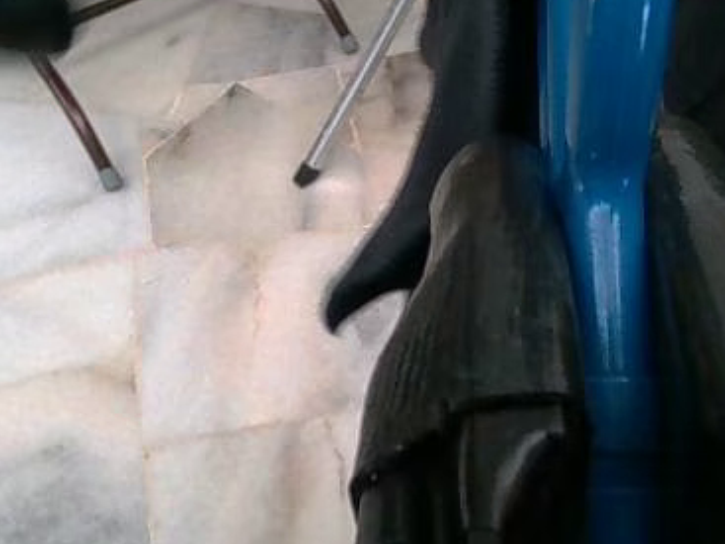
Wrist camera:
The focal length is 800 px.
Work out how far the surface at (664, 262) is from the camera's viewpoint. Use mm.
Approximately 63 millimetres.
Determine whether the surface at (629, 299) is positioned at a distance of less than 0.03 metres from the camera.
No.
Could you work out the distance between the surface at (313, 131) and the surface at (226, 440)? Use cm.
Approximately 50.4 centimetres.
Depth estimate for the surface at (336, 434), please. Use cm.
Approximately 92.5 centimetres.
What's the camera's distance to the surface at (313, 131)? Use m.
Approximately 1.216 metres.
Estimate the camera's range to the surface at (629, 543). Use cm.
Approximately 6.3 centimetres.
